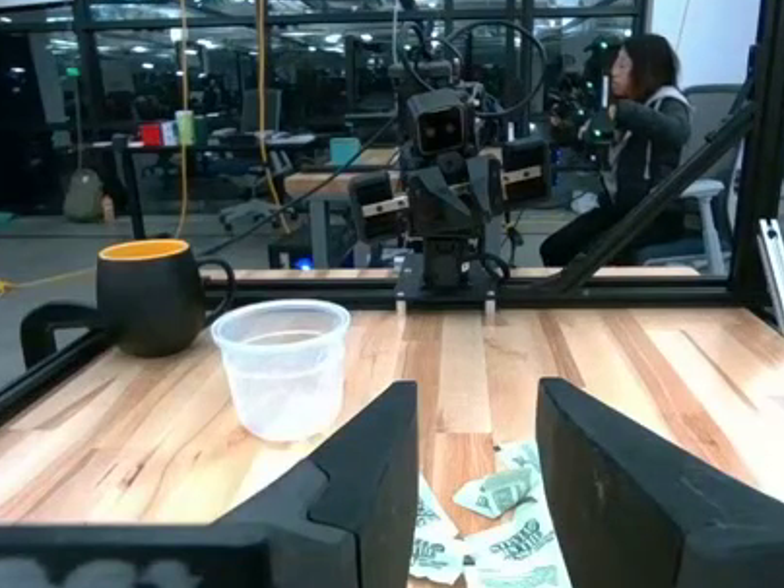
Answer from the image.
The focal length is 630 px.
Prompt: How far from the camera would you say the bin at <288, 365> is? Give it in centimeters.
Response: Depth: 45.3cm.

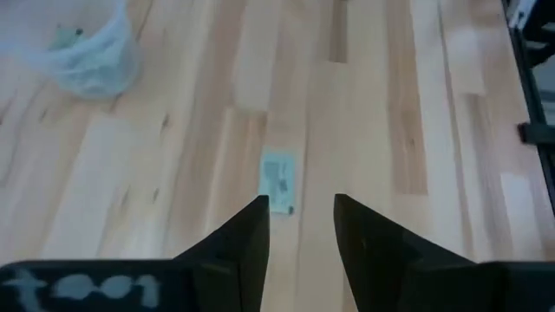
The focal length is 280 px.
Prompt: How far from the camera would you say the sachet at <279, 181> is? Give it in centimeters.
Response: Depth: 27.8cm.

